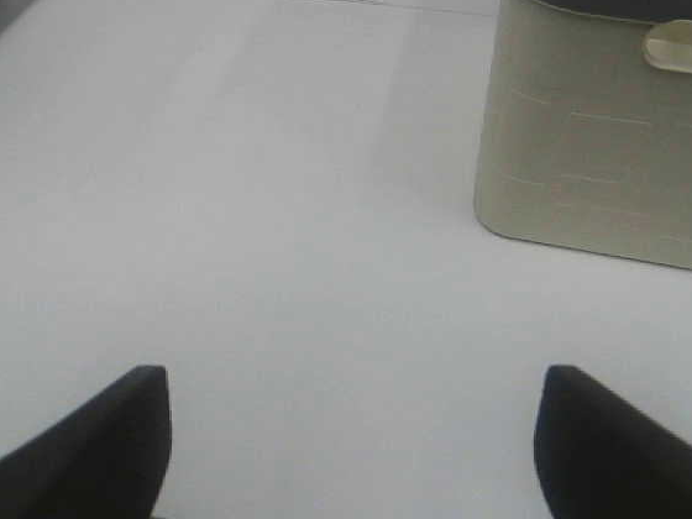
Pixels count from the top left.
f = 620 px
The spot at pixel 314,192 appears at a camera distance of 0.506 meters.
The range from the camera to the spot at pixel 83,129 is 0.546 meters.
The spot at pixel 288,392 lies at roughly 0.393 meters from the camera.
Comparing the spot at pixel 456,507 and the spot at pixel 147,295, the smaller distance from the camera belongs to the spot at pixel 456,507.
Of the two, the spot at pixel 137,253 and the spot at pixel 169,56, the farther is the spot at pixel 169,56.
